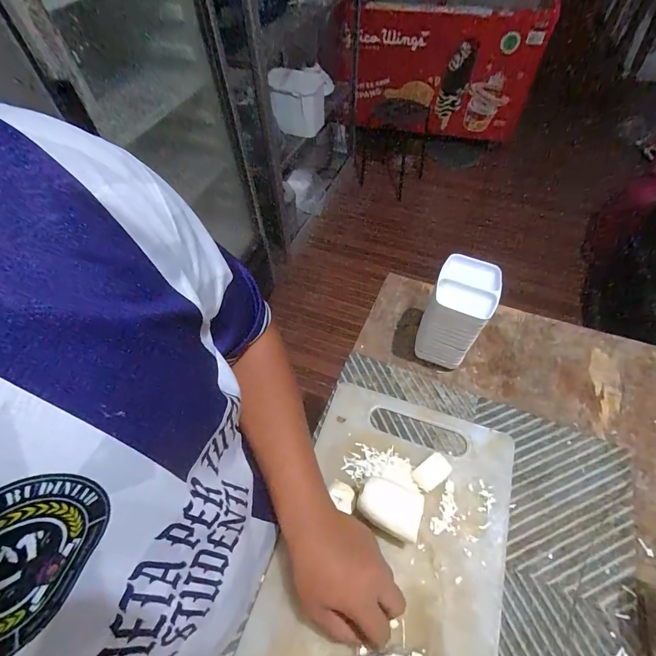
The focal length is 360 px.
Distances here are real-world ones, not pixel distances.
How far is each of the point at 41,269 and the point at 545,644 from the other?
0.559m

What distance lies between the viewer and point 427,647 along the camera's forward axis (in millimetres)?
369

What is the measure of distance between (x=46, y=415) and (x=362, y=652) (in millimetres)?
387

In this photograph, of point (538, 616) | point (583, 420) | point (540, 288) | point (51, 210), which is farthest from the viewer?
point (540, 288)

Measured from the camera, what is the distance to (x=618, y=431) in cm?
50.5

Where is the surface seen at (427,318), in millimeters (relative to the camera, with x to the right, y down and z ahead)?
(135, -13, 490)

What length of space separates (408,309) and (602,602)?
44.0 centimetres

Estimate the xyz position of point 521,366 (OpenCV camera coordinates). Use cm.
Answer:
(30.8, 6.1, 57.6)

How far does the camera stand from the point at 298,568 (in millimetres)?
361

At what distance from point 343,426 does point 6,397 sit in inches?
15.77

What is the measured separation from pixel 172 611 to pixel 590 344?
65.1 cm

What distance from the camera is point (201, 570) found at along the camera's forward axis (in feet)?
0.910

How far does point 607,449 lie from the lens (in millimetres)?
483

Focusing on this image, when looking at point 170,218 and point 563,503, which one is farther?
point 563,503

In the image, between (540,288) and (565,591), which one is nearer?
(565,591)

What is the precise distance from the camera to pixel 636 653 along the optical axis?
368 mm

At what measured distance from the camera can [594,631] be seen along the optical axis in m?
0.378

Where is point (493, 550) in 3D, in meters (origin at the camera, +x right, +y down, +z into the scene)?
(0.191, 0.257, 0.417)

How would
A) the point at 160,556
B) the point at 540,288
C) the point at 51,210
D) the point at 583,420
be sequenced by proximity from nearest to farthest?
1. the point at 51,210
2. the point at 160,556
3. the point at 583,420
4. the point at 540,288

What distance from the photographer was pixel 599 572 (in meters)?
0.407

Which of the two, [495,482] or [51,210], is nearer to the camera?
[51,210]

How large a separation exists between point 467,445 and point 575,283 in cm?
103.2

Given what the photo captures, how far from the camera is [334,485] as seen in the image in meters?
0.443
